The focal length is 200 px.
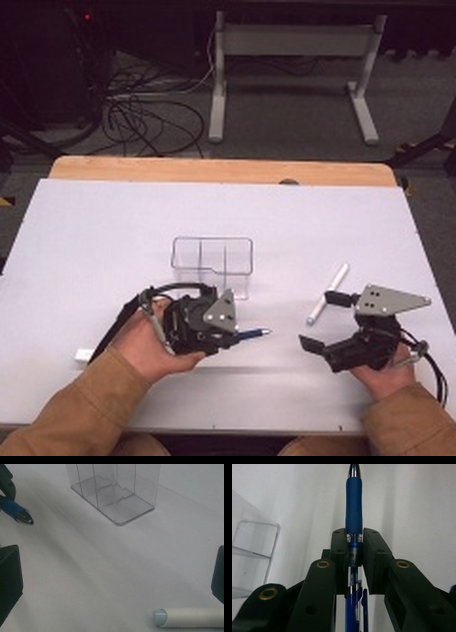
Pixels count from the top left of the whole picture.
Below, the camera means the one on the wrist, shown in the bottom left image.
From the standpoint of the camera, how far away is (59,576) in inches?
7.18

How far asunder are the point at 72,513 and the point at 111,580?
0.381ft

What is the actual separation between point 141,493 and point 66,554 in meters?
0.104

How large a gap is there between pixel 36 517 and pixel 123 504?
11.6cm

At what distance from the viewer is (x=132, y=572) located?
18.3cm

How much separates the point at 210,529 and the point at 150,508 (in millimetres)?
69

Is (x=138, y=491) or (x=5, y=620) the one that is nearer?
(x=5, y=620)

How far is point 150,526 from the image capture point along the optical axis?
0.746ft

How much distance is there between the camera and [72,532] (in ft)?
0.739

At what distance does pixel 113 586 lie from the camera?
173 mm

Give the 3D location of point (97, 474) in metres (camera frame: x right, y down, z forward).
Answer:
(-0.015, -0.078, 0.208)

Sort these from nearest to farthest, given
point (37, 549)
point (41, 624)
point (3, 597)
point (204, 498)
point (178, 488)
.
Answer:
point (3, 597)
point (41, 624)
point (37, 549)
point (204, 498)
point (178, 488)

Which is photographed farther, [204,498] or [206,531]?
[204,498]

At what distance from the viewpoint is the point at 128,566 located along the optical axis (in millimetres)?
189

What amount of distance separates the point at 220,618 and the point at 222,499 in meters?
0.172

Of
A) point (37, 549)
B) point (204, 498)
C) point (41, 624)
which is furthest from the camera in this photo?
point (204, 498)

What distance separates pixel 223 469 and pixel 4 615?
354 mm

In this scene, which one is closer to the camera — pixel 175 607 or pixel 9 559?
pixel 9 559

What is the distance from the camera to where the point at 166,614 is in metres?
0.142

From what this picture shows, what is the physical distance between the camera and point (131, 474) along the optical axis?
7.56 inches

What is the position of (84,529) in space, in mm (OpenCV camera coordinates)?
(-33, -21, 228)

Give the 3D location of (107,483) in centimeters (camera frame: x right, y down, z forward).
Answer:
(-0.4, -6.5, 19.9)

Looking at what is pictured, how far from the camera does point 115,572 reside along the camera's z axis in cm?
18.4
